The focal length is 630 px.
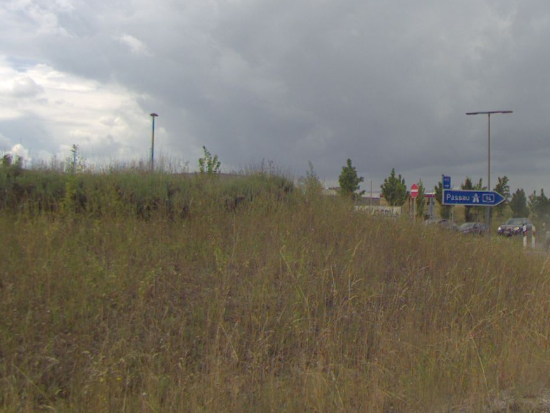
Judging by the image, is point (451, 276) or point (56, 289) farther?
point (451, 276)

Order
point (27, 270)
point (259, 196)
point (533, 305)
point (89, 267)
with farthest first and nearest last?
point (259, 196)
point (533, 305)
point (27, 270)
point (89, 267)

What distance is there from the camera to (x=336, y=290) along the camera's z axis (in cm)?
669

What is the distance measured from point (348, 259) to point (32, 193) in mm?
4766

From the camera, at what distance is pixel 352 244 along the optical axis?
8163 millimetres

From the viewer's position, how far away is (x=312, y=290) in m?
7.01

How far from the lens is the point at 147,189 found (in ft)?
32.5

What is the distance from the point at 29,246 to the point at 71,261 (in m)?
0.51

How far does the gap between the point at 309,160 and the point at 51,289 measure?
5255cm

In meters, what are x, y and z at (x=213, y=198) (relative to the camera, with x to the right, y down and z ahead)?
(-0.92, -0.12, 9.85)

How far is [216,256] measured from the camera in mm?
7247

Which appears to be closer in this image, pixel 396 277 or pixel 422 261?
pixel 396 277

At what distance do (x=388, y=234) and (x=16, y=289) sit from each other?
5.40 m

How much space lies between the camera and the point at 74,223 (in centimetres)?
838

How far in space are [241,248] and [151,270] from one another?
2.24 metres

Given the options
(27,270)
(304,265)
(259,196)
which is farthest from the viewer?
(259,196)

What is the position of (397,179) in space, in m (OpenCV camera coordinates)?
(12.09, -2.51, 60.42)

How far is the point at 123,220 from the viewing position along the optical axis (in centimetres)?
805

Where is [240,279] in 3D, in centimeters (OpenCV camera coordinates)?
(-34, 72, 655)

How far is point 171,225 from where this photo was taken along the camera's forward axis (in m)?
9.17

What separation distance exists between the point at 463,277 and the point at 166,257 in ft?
13.6

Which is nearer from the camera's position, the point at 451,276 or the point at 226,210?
the point at 451,276

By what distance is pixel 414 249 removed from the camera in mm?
9669
